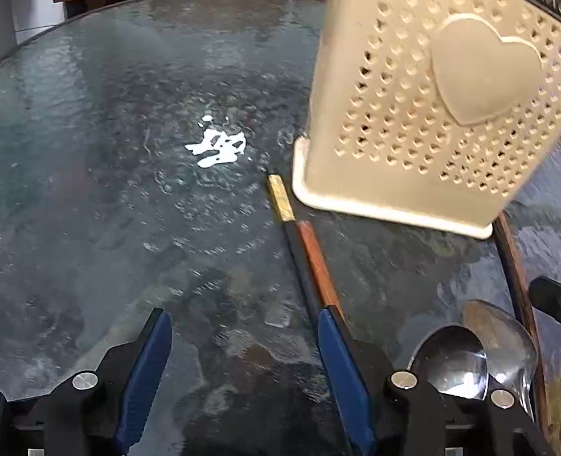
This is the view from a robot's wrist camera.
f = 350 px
<question>From the viewpoint of this shot, is point column 14, row 317 under 2.8 in away?</question>
<answer>No.</answer>
<question>From the viewpoint of this shot, is point column 344, row 175 under 11 in away?</question>
<answer>Yes.</answer>
<question>From the viewpoint of this shot, is point column 390, row 345 under 10 in away?</question>
<answer>Yes.</answer>
<question>From the viewpoint of this shot, is point column 41, row 216 under 4.6 in away?</question>
<answer>No.</answer>
